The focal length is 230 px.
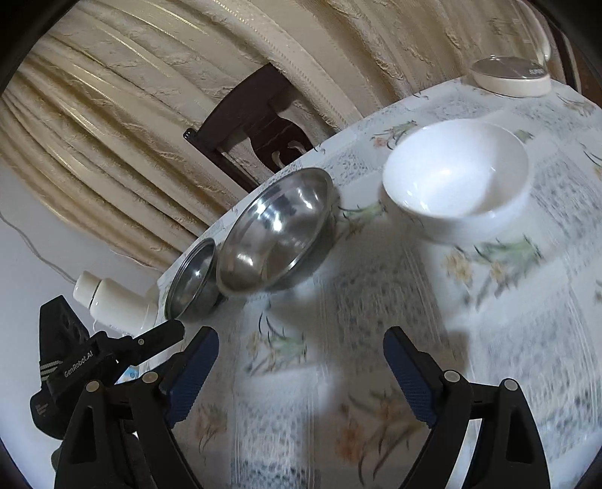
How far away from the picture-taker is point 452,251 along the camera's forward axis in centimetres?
14.6

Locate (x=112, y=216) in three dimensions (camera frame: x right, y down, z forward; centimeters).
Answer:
(-76.9, -19.3, 68.5)

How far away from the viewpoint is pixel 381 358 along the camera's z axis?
14.3 cm

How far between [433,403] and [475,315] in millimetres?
87

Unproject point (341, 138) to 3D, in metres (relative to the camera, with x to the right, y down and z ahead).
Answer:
(0.063, -0.206, 0.333)

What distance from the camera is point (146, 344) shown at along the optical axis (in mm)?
133

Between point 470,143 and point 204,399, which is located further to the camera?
point 204,399

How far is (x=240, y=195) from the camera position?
76.1cm

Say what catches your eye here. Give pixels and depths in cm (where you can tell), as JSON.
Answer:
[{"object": "glass-lidded white container", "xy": [511, 76]}, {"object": "white ceramic bowl", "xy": [456, 176], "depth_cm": 15.8}, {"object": "white thermos jug", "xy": [112, 298], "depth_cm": 42.2}, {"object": "dark wooden chair", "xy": [256, 124], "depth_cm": 55.1}]

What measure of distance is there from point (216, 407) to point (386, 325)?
206 millimetres

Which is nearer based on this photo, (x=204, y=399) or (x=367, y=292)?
(x=367, y=292)

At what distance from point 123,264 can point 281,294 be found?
3.900ft

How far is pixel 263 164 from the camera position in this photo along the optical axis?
2.260 feet

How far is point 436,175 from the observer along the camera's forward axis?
16.2cm

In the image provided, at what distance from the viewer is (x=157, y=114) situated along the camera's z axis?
49.6cm

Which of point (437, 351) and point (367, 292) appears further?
point (367, 292)

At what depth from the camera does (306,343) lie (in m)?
0.19

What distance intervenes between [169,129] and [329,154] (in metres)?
0.56
